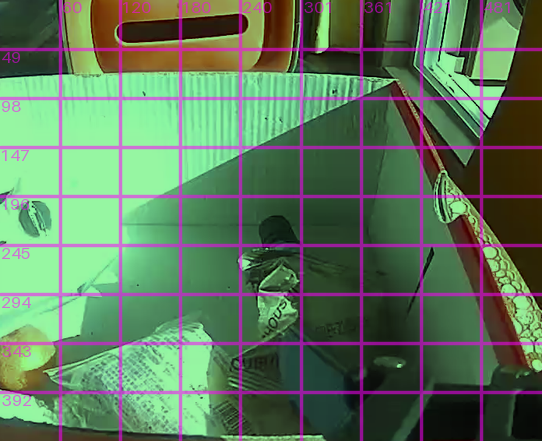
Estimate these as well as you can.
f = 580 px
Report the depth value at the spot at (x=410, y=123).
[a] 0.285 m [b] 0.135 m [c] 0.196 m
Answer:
a
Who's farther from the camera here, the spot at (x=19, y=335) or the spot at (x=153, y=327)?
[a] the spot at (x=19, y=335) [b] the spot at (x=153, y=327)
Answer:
b
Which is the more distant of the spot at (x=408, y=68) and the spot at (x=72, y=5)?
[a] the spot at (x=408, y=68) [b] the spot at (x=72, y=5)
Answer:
a
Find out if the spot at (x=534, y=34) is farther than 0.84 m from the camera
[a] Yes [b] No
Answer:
b
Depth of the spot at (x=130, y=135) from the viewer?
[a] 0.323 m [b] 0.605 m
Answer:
a
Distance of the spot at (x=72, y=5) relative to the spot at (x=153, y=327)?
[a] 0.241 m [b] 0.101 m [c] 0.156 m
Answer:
a
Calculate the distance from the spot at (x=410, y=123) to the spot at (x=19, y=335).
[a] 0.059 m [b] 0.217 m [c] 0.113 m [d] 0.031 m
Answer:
b
